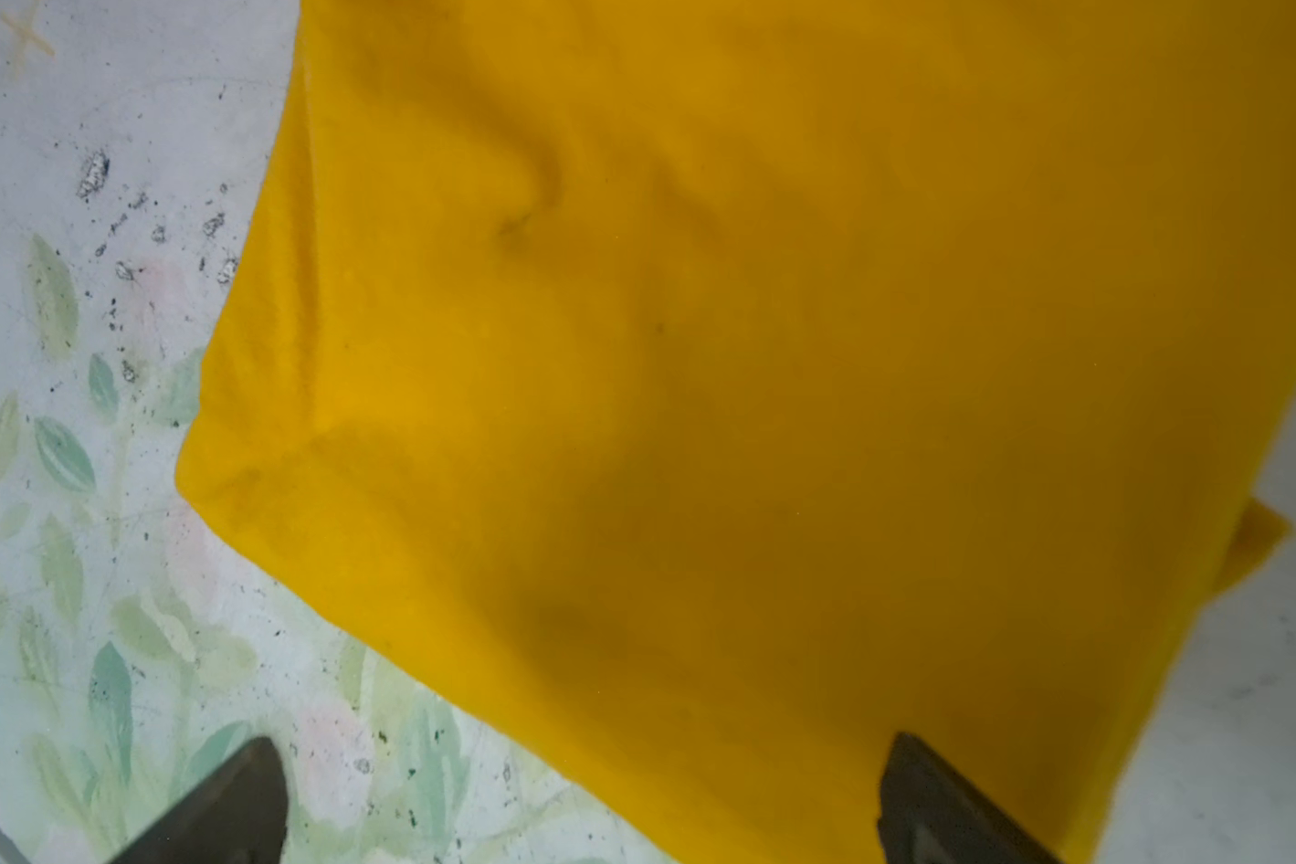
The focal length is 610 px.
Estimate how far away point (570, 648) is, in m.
0.14
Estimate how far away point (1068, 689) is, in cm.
11.5
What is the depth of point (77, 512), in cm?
22.4
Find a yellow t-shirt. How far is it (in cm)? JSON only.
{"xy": [827, 192], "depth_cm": 12.1}
